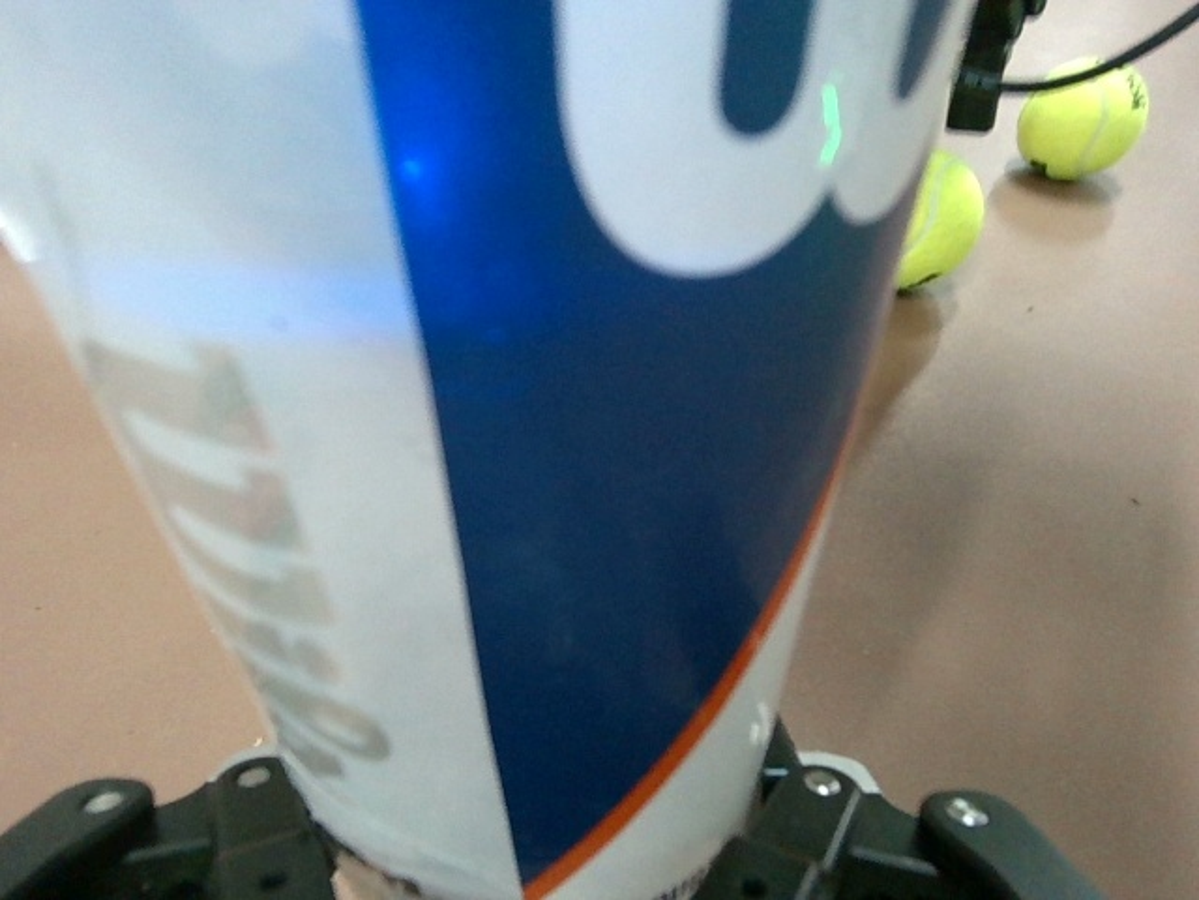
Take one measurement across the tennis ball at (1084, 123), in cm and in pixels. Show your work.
True size ~ 5.1 cm
Edge pixels: (1073, 86), (1098, 169)
Size in the image = sqrt((1098 - 1073)**2 + (169 - 86)**2) = 87 px
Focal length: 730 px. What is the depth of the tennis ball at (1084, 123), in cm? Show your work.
Depth = focal length * true size / size in the image = 730 * 5.1 / 87 = 42.8 cm
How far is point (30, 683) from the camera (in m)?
0.214
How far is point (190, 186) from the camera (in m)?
0.045
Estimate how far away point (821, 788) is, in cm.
11.0
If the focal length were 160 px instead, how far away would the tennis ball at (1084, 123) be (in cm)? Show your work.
Depth = focal length * true size / size in the image = 160 * 5.1 / 87 = 9.4 cm
